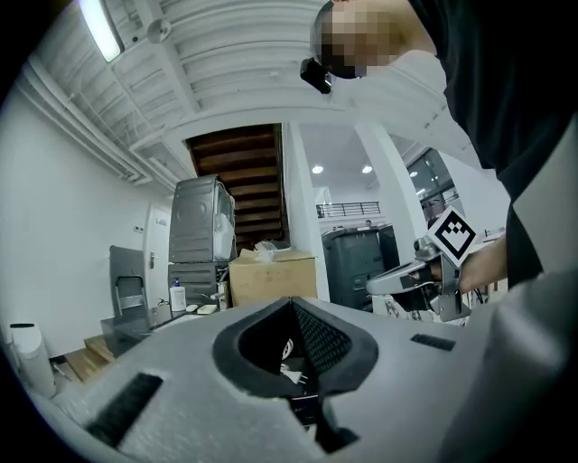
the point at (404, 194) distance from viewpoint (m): 0.978
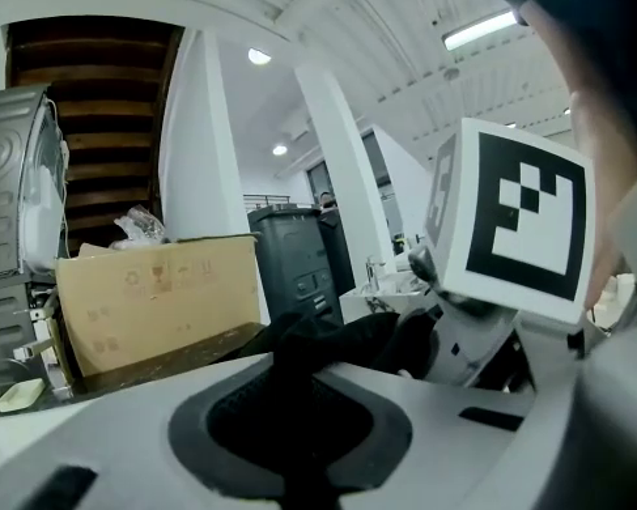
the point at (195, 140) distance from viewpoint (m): 0.946
